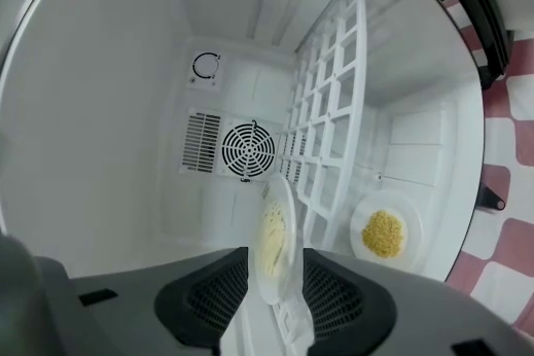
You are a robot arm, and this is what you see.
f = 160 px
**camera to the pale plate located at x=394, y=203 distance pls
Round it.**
From the lens, the pale plate located at x=394, y=203 is about 23 cm away.

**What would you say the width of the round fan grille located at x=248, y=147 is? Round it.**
A grasp on the round fan grille located at x=248, y=147 requires a jaw opening of about 8 cm.

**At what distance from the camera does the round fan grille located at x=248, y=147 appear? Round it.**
In camera coordinates, the round fan grille located at x=248, y=147 has a depth of 22 cm.

